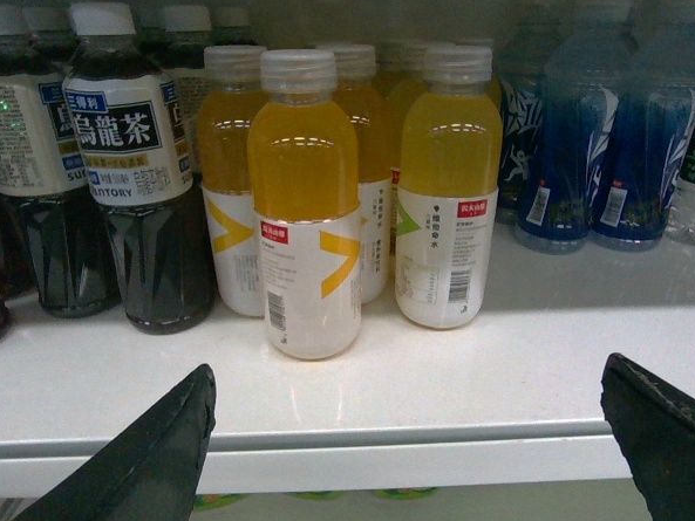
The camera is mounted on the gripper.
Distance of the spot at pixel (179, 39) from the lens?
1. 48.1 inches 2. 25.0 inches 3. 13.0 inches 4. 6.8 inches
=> 3. 13.0 inches
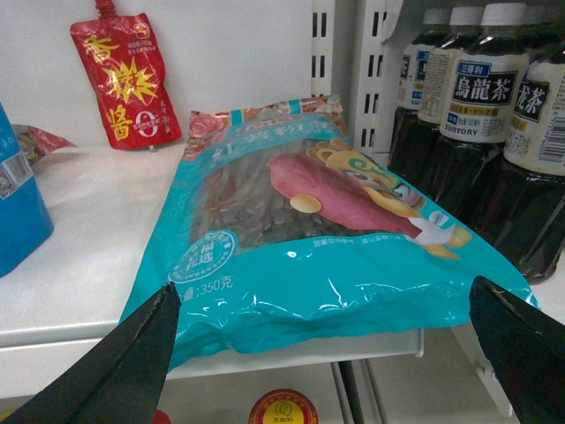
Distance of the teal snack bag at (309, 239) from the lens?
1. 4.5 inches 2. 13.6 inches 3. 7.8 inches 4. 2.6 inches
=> 3. 7.8 inches
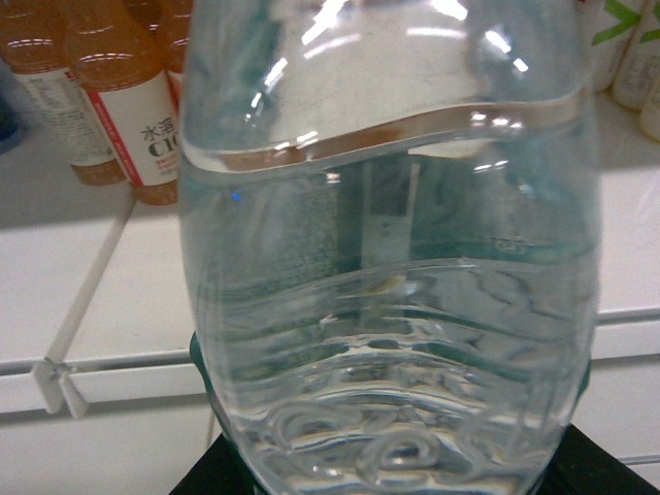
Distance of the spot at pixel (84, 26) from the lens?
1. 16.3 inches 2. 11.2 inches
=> 2. 11.2 inches
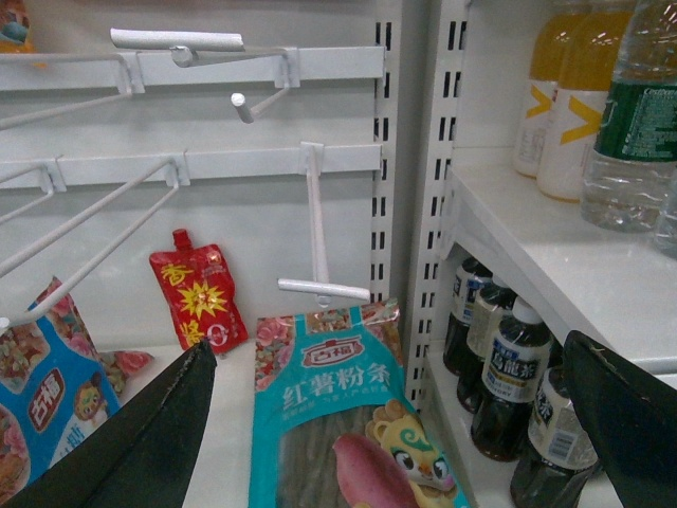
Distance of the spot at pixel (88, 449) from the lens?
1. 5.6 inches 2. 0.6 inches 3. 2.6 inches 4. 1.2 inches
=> 3. 2.6 inches
